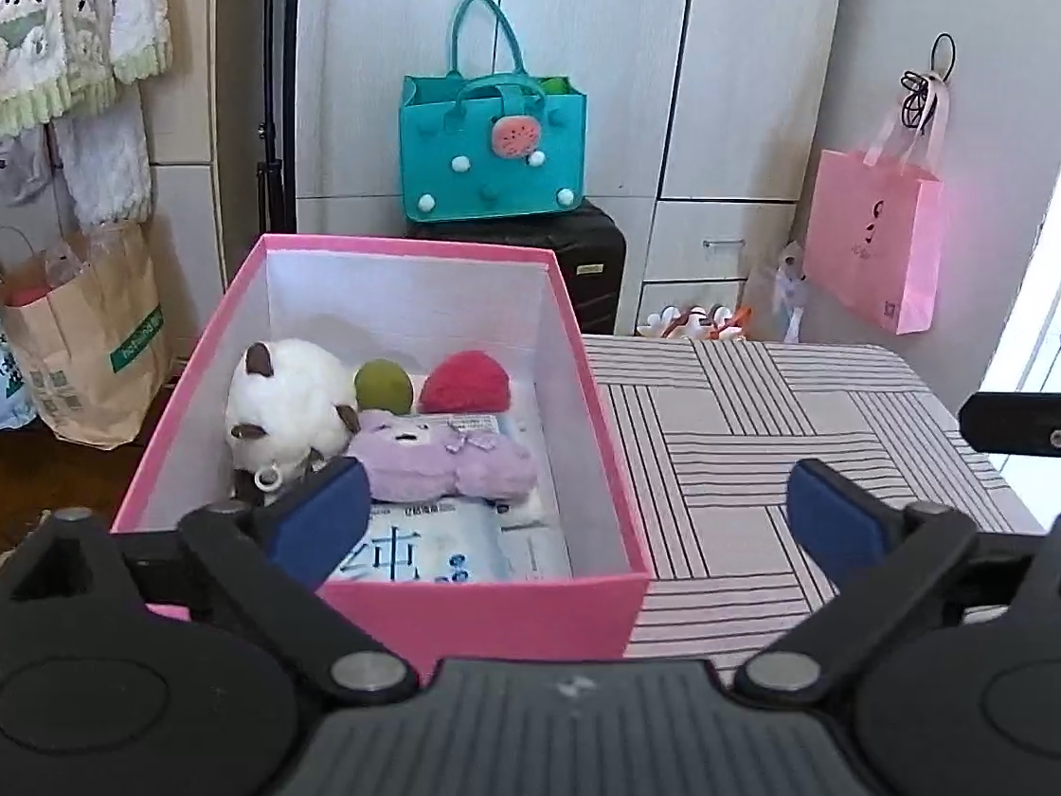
If you wanted to hide one of these under the other, which would go on top, the teal bag at (485, 147) or the purple plush at (417, 460)?
A: the purple plush
B: the teal bag
=> B: the teal bag
If you stood where the camera is, facing the same way, which way, right or left, would you turn your head to look straight at the pink paper bag at (880, 211)?
A: right
B: left
=> A: right
